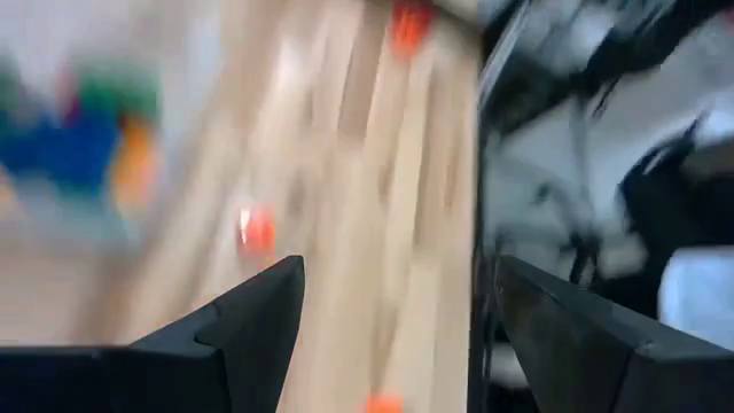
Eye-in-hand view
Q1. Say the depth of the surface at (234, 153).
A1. about 416 mm

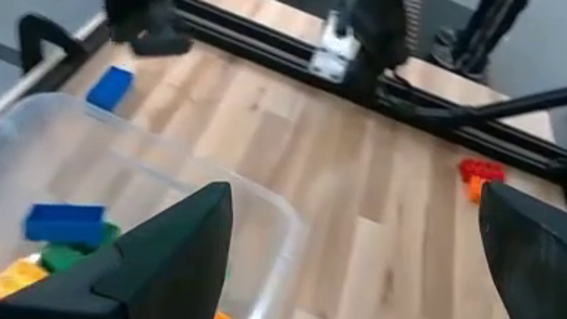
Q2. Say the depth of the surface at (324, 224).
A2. about 581 mm

